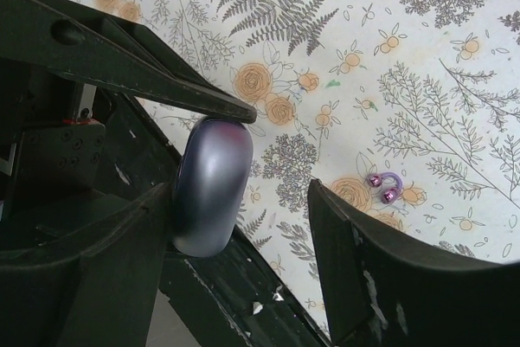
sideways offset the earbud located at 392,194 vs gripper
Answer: Right: 13.0 centimetres.
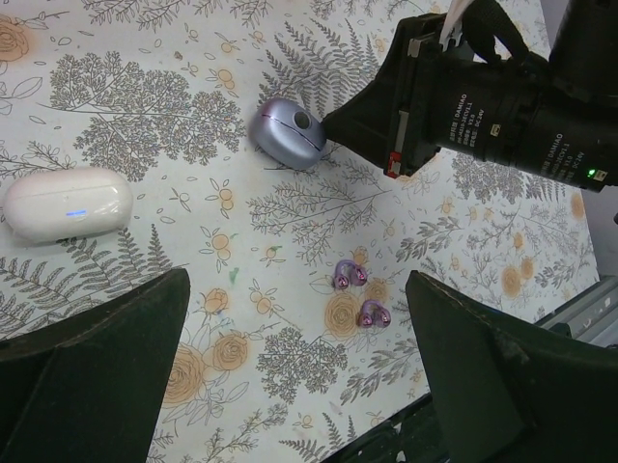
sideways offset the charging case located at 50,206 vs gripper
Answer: Left: 14.1 centimetres.
